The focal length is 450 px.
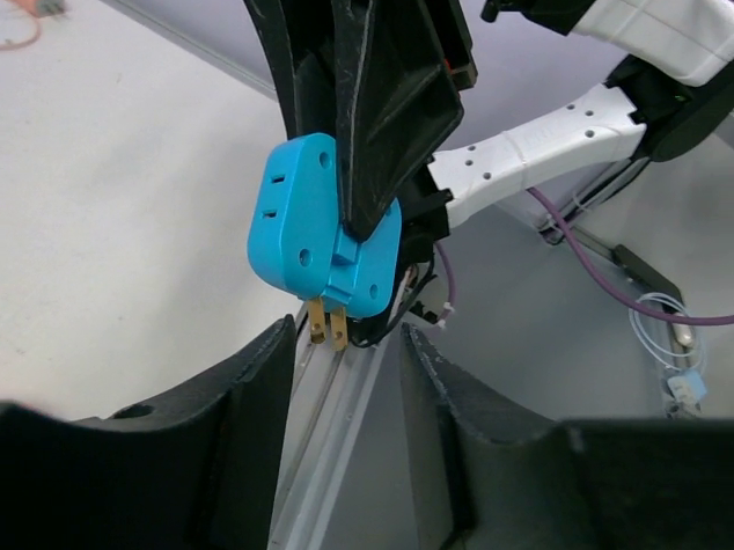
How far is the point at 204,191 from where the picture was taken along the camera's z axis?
0.514 m

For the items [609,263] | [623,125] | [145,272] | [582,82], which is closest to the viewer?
[623,125]

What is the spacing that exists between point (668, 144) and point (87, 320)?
53.9cm

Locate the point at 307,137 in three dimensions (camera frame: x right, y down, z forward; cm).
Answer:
(-2.0, -4.6, 15.2)

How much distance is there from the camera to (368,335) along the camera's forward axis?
0.476 metres

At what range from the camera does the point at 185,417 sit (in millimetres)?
71

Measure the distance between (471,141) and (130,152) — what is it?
482 mm

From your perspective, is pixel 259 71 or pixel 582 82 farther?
pixel 259 71

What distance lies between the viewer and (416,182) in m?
0.426

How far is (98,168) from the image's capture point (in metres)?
0.473

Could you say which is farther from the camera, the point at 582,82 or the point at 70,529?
the point at 582,82

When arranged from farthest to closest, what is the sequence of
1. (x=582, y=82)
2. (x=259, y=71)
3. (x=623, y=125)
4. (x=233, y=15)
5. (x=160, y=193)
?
(x=259, y=71)
(x=233, y=15)
(x=582, y=82)
(x=160, y=193)
(x=623, y=125)

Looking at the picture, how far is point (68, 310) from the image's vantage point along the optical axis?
38.3cm

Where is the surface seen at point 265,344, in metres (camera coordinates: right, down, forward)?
(-0.027, 0.018, 0.119)

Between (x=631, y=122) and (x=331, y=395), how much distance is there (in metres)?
0.370

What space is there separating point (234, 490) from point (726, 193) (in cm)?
88.2

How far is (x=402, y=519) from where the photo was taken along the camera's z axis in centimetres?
39.9

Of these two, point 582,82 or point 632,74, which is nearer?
point 632,74

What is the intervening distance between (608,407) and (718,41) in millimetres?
433

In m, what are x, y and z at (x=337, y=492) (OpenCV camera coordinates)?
(-0.026, 0.188, 0.389)

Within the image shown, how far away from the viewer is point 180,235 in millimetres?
470

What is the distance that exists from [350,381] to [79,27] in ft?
1.868

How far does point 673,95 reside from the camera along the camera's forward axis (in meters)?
0.382
